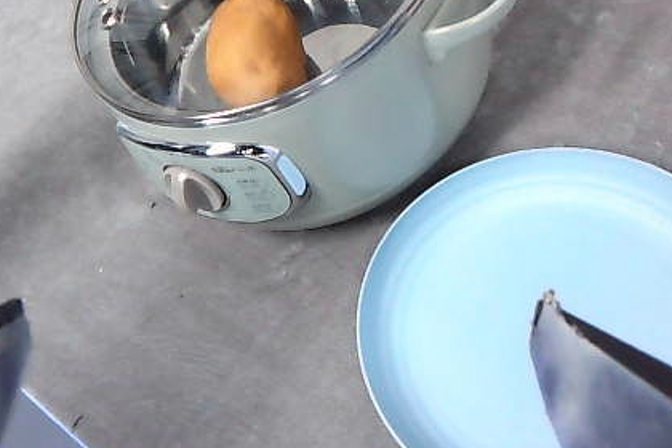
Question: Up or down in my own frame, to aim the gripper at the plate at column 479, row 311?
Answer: It's down in the gripper's frame.

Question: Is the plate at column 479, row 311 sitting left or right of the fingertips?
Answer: Should be right.

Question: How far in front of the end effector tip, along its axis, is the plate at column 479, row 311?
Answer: Roughly 23.3 centimetres ahead of the tips.

